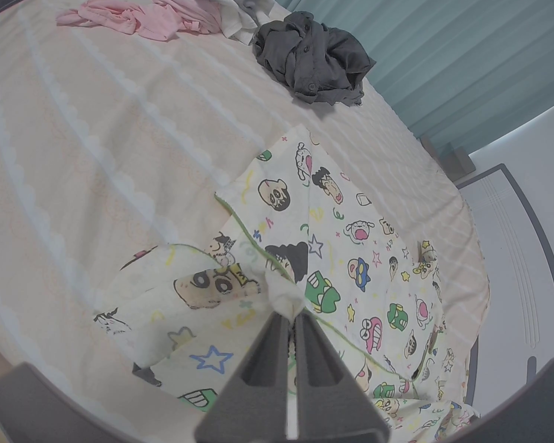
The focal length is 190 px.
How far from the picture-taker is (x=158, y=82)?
7.45 inches

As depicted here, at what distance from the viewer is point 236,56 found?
0.973ft

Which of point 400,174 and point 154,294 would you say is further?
point 400,174

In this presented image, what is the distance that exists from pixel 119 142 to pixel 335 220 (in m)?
0.272

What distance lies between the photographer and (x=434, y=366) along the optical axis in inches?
10.54

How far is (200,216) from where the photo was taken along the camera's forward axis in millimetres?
173

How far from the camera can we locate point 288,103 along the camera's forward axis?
1.035ft

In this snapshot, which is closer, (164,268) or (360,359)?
(164,268)

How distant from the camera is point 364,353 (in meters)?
0.189

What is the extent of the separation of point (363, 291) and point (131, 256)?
0.884 ft

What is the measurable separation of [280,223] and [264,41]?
1.253 feet

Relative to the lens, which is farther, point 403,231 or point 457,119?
point 457,119

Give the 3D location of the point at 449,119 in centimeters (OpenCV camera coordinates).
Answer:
(127.5, -75.3, 99.2)

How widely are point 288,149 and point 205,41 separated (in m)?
0.288

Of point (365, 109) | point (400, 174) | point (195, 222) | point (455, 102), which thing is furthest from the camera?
point (455, 102)

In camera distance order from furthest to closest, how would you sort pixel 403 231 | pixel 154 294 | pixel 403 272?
pixel 403 231
pixel 403 272
pixel 154 294

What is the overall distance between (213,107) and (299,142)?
12.6cm

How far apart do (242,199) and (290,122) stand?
18.4 cm

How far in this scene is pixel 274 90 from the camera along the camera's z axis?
0.311m

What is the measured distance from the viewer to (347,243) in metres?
0.257

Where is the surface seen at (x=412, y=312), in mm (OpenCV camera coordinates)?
(234, 163, 274)

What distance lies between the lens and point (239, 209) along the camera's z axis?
0.183m

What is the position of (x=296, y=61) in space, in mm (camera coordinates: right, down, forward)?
(30, -291, 285)
